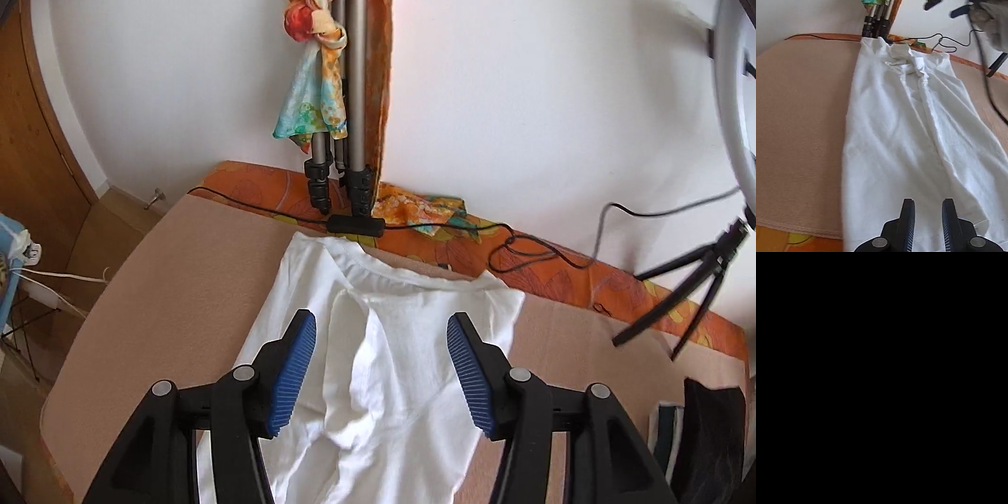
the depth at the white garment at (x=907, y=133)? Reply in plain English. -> The depth is 24.5 cm.
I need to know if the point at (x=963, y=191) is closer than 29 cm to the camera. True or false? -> True
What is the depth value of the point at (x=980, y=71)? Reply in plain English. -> I'd estimate 56.2 cm.
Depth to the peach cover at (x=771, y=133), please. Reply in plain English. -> It's 22.3 cm away.
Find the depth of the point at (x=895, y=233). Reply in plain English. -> Looks like 8.1 cm.
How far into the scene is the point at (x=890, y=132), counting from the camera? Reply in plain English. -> 23.9 cm, roughly.
